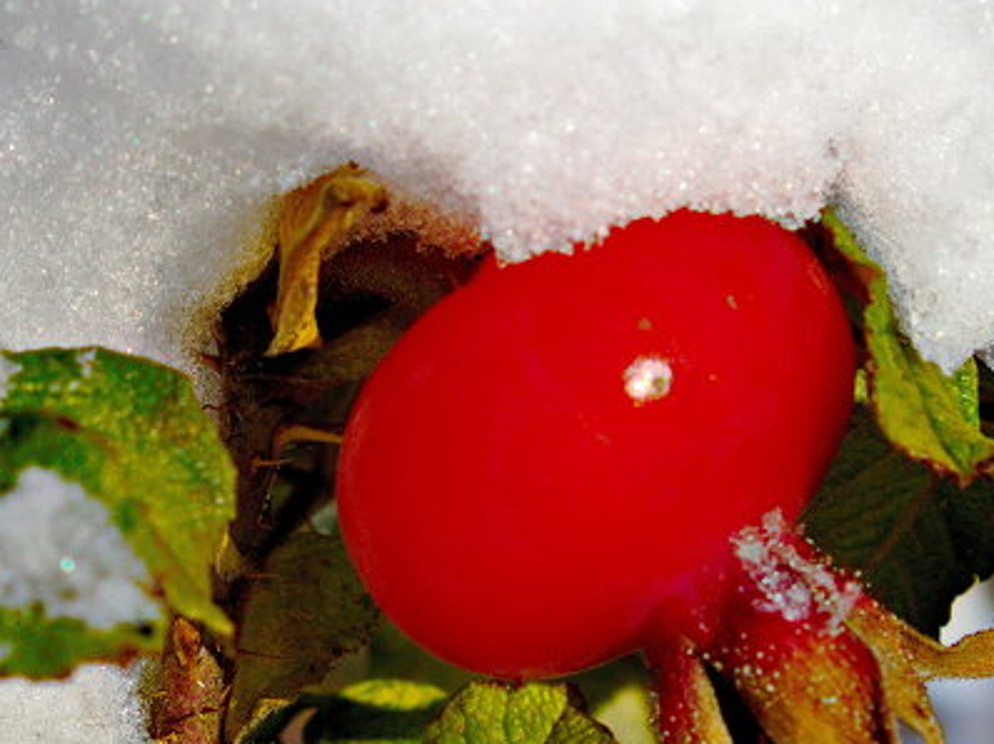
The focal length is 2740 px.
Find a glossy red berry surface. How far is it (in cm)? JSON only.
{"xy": [593, 440], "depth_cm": 12.1}
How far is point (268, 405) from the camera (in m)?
0.132
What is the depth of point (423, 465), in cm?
12.1
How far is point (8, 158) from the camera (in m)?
0.130
